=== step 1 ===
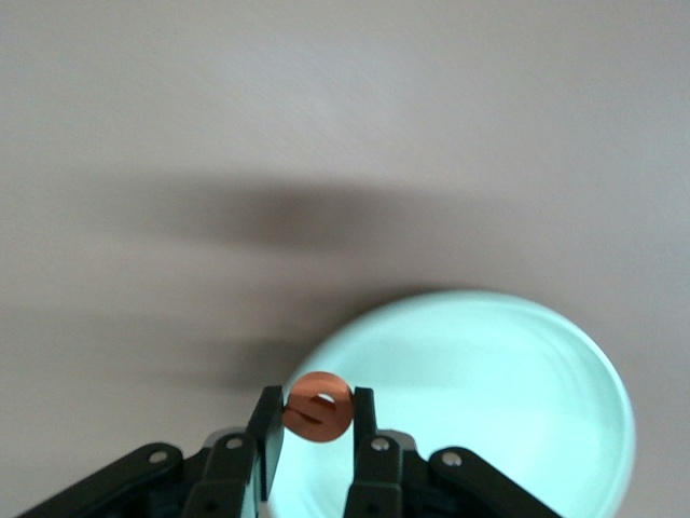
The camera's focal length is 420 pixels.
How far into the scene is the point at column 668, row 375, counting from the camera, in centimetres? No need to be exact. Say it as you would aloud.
Twenty-five centimetres.
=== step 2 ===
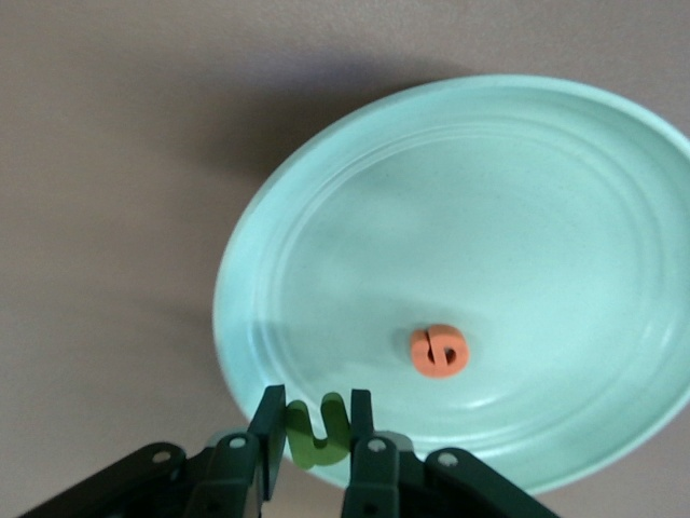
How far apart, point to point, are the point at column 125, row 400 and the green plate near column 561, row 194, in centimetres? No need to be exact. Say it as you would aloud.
Twenty-three centimetres.
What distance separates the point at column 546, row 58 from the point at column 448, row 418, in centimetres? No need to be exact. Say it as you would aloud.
Sixteen centimetres.
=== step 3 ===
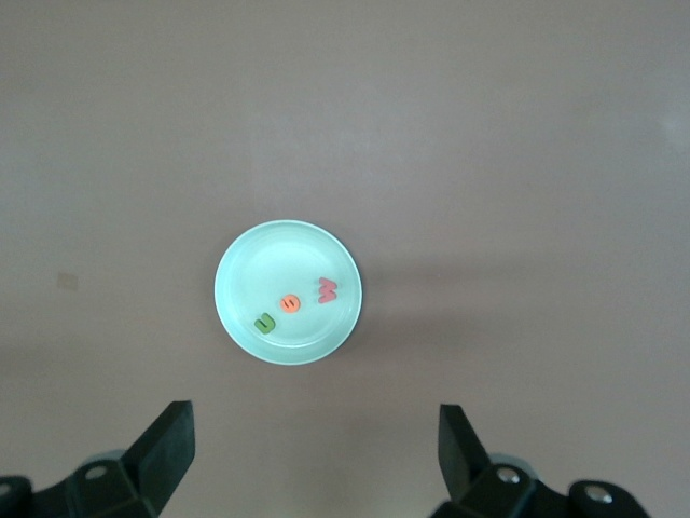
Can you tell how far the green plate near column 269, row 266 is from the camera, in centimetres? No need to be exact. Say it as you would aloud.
Fifty-eight centimetres.
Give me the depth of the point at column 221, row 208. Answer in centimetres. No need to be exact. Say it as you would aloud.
Fifty-seven centimetres.
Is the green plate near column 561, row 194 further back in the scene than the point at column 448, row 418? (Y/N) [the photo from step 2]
N.
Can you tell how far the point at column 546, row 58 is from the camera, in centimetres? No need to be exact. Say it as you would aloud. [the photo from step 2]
Fourteen centimetres.
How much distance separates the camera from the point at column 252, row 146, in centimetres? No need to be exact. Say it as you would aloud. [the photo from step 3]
Fifty-six centimetres.
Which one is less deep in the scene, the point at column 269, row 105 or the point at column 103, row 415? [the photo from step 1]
The point at column 269, row 105.
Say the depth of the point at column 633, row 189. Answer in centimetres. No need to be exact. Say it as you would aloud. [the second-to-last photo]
Fifteen centimetres.
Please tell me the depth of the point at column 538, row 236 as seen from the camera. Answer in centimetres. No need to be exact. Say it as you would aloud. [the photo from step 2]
Sixteen centimetres.
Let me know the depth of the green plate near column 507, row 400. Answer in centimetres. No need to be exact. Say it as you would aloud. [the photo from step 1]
Twenty-four centimetres.
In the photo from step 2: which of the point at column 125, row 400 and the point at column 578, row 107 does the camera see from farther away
The point at column 125, row 400.
